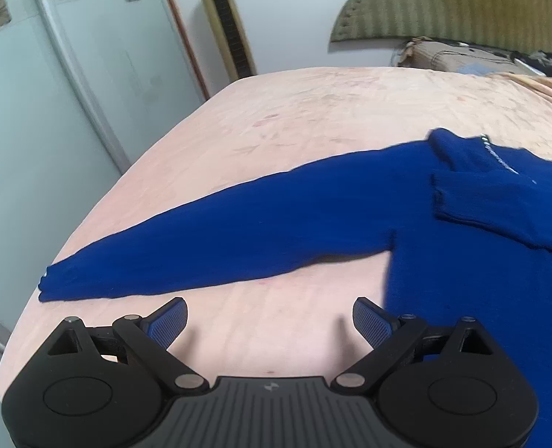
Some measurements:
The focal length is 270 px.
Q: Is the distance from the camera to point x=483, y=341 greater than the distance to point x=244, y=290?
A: no
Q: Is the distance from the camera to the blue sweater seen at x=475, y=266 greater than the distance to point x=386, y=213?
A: no
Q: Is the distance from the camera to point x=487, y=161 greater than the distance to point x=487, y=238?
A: yes
